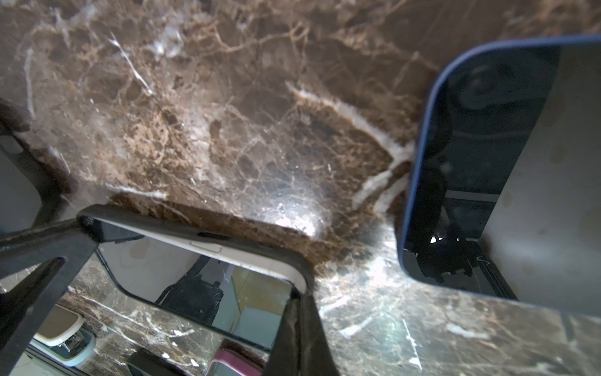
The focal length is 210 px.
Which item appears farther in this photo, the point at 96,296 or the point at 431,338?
the point at 96,296

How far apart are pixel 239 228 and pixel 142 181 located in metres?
0.062

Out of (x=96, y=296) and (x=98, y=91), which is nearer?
(x=98, y=91)

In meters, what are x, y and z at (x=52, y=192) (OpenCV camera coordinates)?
(-0.169, 0.004, 0.143)

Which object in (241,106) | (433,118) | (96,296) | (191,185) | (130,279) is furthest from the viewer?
(96,296)

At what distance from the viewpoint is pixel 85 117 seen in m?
0.111

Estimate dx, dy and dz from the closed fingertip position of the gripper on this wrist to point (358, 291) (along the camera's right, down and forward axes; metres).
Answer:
(0.029, -0.003, 0.007)

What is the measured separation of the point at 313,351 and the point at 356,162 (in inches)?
2.30

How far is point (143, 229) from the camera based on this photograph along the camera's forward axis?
0.115m

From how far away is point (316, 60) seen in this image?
6.8 centimetres

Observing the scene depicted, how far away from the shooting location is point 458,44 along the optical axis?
0.057 m

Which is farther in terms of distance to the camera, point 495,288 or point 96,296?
point 96,296

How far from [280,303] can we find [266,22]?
4.45 inches

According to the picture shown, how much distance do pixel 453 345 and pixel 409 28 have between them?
4.83 inches

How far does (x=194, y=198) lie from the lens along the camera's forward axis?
4.32 inches

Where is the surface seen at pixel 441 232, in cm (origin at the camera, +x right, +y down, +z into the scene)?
(4.6, 1.4, 6.8)

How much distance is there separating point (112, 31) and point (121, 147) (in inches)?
1.98

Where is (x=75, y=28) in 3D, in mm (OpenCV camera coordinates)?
(-98, -64, 91)

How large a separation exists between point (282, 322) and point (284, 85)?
7.9cm

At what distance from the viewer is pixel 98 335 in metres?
0.249

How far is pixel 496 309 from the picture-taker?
3.28 inches

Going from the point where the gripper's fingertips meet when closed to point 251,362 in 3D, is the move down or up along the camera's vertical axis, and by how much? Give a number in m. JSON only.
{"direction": "down", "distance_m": 0.072}

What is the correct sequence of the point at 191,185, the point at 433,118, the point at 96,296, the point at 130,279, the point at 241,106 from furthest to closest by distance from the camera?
the point at 96,296 → the point at 130,279 → the point at 191,185 → the point at 241,106 → the point at 433,118

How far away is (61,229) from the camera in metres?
0.122

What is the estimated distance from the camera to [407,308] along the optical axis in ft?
0.316

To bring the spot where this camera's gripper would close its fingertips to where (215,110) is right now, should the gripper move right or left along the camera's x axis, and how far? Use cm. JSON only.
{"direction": "left", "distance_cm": 3.4}

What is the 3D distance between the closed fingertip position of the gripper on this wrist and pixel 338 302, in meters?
0.025
